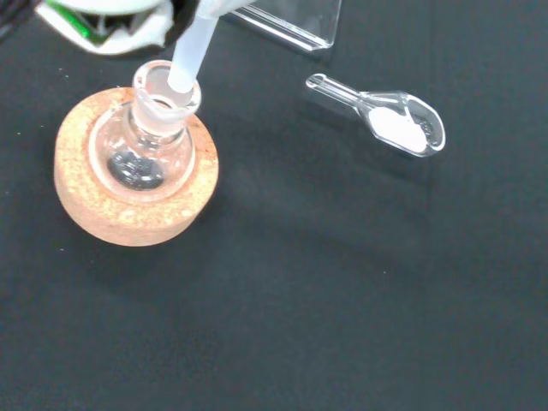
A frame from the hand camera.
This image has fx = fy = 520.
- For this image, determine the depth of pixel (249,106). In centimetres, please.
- Estimated at 33.6 centimetres.
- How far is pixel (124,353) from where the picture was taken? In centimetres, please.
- I'd say 25.5 centimetres.
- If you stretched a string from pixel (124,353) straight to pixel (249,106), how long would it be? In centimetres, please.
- It's about 16.7 centimetres.
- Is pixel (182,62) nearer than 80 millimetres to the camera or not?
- no
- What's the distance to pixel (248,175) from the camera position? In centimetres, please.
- That's 31.7 centimetres.
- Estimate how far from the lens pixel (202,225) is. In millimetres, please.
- 294 millimetres or so.
